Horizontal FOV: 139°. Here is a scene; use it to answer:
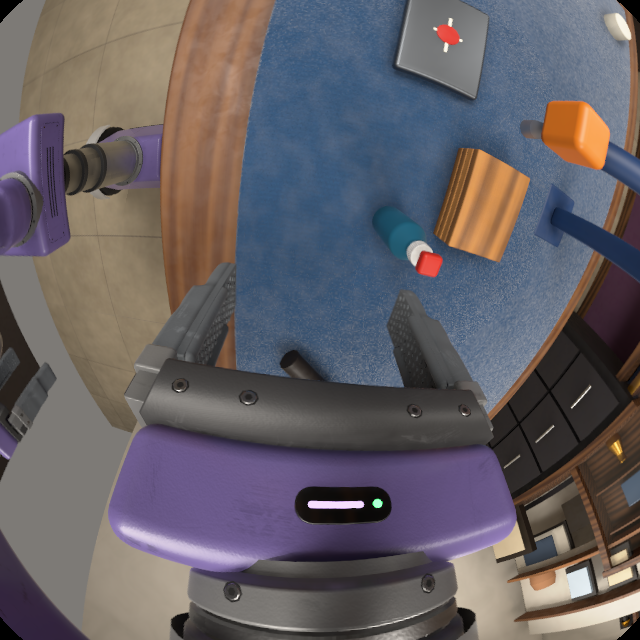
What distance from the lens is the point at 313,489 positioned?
4.3 cm

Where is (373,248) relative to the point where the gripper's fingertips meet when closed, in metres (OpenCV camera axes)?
(0.104, -0.122, 0.328)

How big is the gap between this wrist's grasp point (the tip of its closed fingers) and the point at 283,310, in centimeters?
41.3

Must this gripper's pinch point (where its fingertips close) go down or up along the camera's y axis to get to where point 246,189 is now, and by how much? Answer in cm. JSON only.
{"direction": "up", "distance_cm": 21.4}

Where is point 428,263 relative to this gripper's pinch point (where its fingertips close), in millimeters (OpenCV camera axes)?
(127, -51, 129)

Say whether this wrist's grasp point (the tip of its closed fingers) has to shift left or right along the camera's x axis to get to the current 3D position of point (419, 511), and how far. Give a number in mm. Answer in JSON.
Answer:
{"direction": "right", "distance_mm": 22}

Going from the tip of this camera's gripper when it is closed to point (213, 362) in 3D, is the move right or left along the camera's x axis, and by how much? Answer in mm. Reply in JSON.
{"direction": "left", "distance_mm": 45}

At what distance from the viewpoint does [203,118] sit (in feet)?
1.10

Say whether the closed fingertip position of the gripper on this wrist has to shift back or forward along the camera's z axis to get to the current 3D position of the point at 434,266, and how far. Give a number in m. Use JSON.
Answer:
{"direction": "forward", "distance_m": 0.131}

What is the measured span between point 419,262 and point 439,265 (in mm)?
25

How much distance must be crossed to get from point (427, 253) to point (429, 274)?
26mm

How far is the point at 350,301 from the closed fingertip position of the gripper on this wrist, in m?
0.40

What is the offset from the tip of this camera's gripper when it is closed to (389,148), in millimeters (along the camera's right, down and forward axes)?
(120, -277, 218)

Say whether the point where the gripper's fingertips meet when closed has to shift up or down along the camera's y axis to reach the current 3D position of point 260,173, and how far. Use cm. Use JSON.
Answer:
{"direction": "up", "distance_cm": 23.6}

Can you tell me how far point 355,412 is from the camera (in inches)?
2.44

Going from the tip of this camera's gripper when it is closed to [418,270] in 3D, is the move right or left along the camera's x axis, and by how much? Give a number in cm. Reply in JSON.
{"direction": "right", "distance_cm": 11.7}

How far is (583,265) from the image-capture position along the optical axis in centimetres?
48.4

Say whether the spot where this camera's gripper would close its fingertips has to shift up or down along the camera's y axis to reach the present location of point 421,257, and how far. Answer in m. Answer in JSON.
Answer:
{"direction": "up", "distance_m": 0.058}

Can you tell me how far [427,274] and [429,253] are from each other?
0.03m

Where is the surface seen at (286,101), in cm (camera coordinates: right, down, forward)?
(-5.4, -35.4, 32.1)
